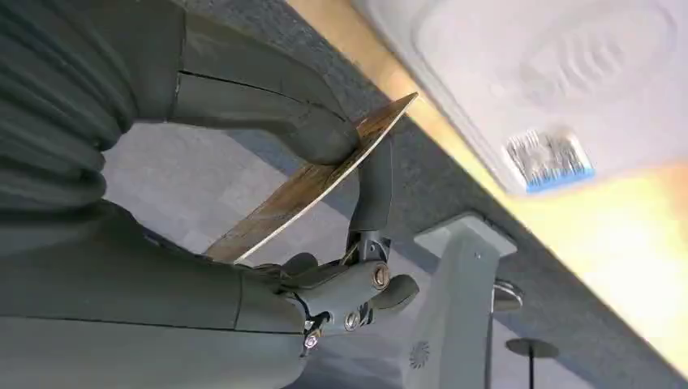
Prompt: How far away does the spot at pixel (473, 190) sit from the point where this was shot?
Response: 1.18 m

Prompt: How much farther than the spot at pixel (397, 155) is the spot at pixel (397, 242) from the camera?
Response: 0.44 m

Prompt: Camera-to-spot at pixel (335, 247) range?
Response: 1.73 m

Prompt: Please give distance of the spot at pixel (397, 242) from the spot at pixel (335, 247).
Response: 0.34 m

